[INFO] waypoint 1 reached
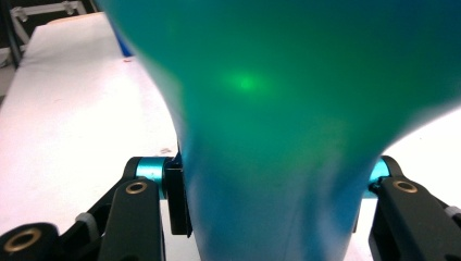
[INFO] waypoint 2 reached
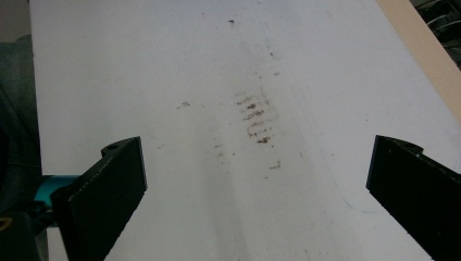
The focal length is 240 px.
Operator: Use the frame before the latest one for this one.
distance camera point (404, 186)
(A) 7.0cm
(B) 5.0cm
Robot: A
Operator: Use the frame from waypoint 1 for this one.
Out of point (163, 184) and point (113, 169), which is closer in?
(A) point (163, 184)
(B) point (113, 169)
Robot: A
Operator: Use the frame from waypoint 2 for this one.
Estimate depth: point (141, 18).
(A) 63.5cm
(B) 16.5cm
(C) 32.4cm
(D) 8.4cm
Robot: C
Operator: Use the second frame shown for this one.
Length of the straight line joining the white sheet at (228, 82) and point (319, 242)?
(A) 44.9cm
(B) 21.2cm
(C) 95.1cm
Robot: B
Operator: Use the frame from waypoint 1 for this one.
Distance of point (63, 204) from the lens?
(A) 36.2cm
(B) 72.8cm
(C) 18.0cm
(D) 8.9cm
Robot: C
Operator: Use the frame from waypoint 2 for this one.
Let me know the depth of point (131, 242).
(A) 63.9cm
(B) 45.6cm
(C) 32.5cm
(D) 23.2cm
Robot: D
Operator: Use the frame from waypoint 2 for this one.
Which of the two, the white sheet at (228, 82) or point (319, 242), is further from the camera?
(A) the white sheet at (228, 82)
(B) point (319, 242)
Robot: A
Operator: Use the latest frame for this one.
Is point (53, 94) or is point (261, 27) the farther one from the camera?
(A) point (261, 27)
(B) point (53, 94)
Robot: A
